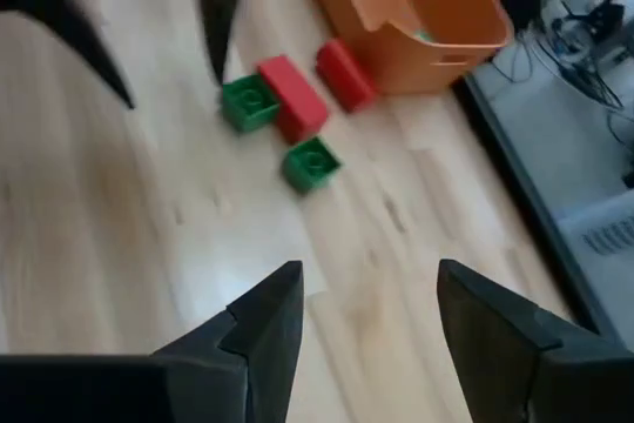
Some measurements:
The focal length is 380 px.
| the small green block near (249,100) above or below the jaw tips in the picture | above |
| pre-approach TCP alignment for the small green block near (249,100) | 2.9 inches to the left; 1.4 inches up |
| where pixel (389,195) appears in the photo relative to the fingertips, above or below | above |
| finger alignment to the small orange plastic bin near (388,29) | 1.2 inches to the right; 3.4 inches up |
